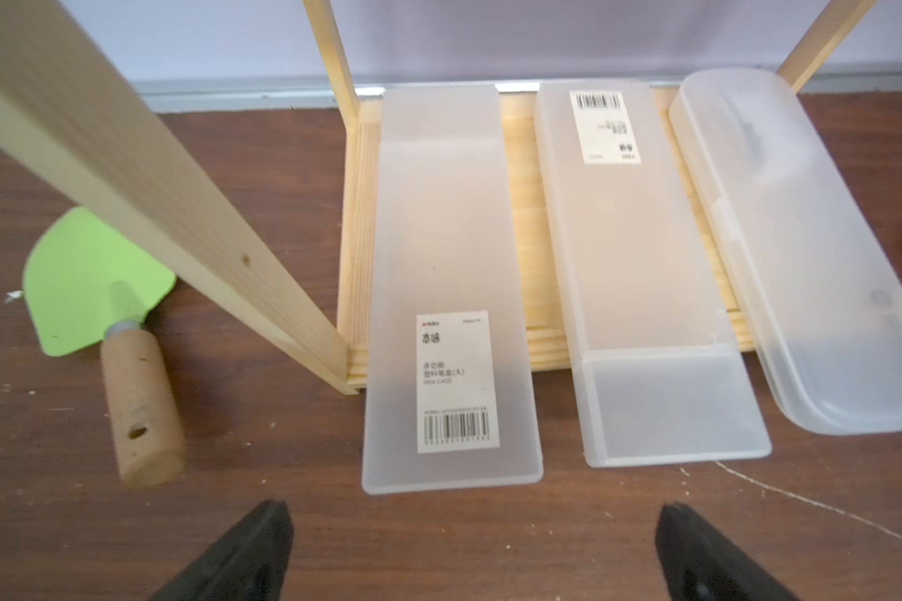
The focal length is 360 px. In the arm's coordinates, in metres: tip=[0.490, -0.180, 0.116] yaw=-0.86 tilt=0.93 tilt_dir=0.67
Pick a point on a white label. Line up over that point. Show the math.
White label: pixel (455, 365)
Going straight down, the gripper lands at: (465, 496)
Gap right in the picture ≈ -0.006 m
Gap up in the picture ≈ 0.048 m
Picture right, in the arm's axes = (cos(yaw), sin(yaw)) = (cos(-0.86), sin(-0.86)) = (0.652, -0.758)
Picture up, in the arm's axes = (-sin(yaw), cos(yaw)) = (0.758, 0.652)
Move = gap right * picture right + gap up * picture up = -0.006 * (0.652, -0.758) + 0.048 * (0.758, 0.652) = (0.032, 0.036) m
Target = tip + move = (0.490, -0.180) + (0.032, 0.036) = (0.522, -0.144) m
Distance to move = sqrt(0.032^2 + 0.036^2) = 0.048 m
Lined up before moving (within 0.02 m)? 0.048 >= 0.02, so no
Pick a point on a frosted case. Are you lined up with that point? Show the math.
Frosted case: pixel (856, 372)
Going straight down, the gripper lands at: (465, 496)
Gap right in the picture ≈ 0.183 m
Gap up in the picture ≈ 0.051 m
Picture right, in the arm's axes = (cos(yaw), sin(yaw)) = (cos(-0.86), sin(-0.86)) = (0.652, -0.758)
Picture up, in the arm's axes = (-sin(yaw), cos(yaw)) = (0.758, 0.652)
Move = gap right * picture right + gap up * picture up = 0.183 * (0.652, -0.758) + 0.051 * (0.758, 0.652) = (0.158, -0.105) m
Target = tip + move = (0.490, -0.180) + (0.158, -0.105) = (0.648, -0.285) m
Distance to move = sqrt(0.158^2 + (-0.105)^2) = 0.190 m
Lined up (within 0.02 m)? 0.190 >= 0.02, so no
